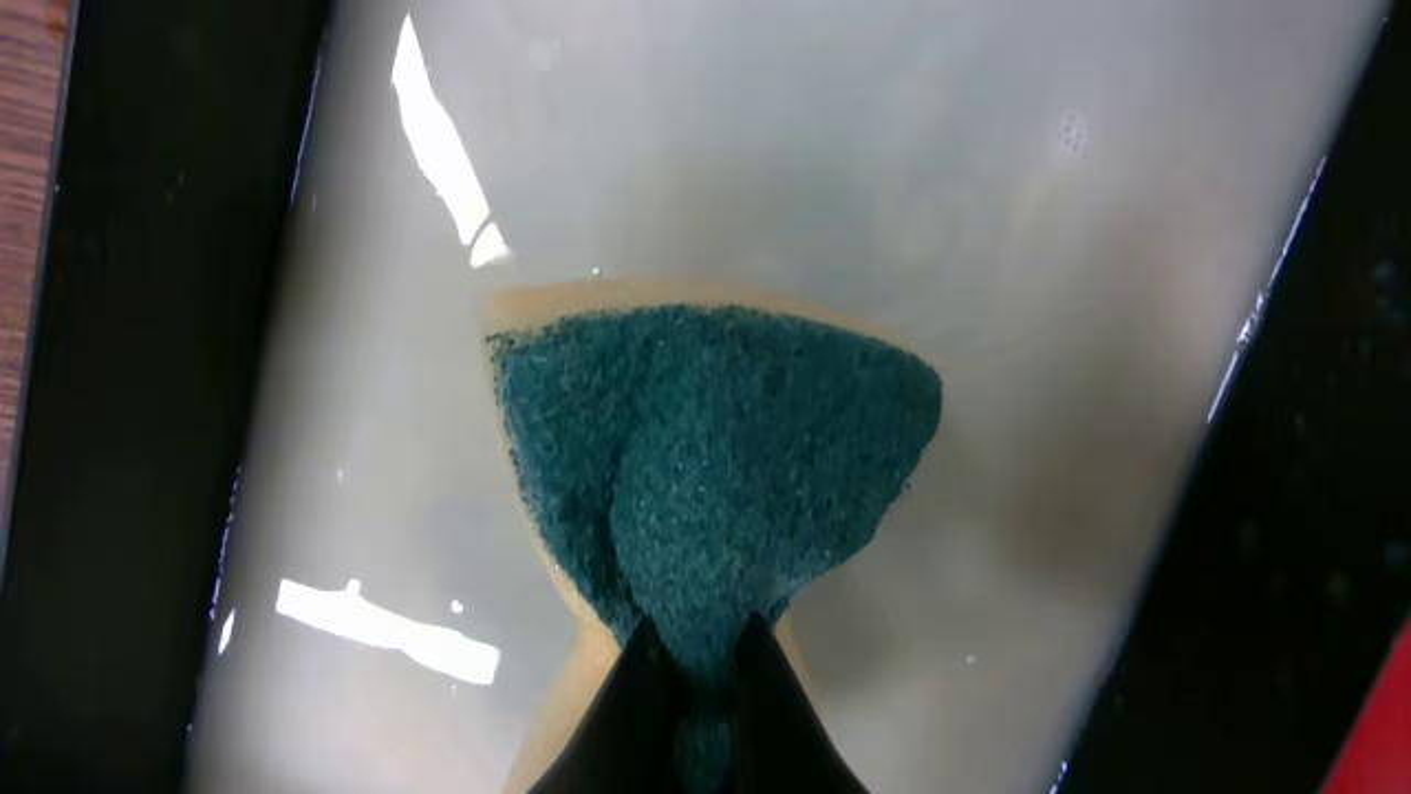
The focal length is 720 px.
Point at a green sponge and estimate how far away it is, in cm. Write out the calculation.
Pixel: (722, 428)
Endpoints: (497, 386), (811, 579)
Apparent size = sqrt((811 - 497)^2 + (579 - 386)^2) = 369 px
Actual size: about 5.3 cm
Depth = focal length * actual size / apparent size = 720 * 5.3 / 369 = 10.3 cm
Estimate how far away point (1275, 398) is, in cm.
12.0
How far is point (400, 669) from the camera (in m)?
0.141
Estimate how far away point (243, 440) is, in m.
0.132
